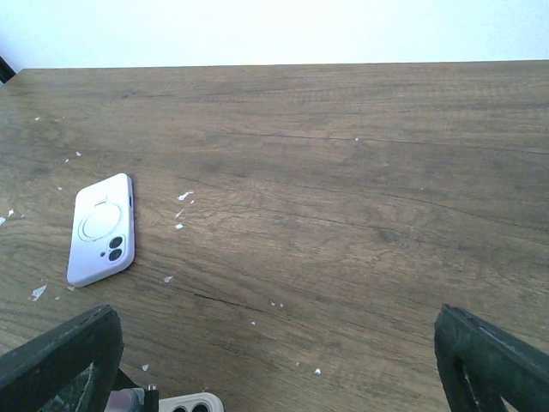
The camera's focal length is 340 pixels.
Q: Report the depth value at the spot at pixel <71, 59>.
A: ~28 inches
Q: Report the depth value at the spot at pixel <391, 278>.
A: ~12 inches
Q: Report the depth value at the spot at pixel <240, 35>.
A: ~21 inches
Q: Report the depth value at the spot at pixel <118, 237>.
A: ~15 inches
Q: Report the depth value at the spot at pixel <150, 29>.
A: ~23 inches
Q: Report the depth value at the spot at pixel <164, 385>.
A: ~11 inches
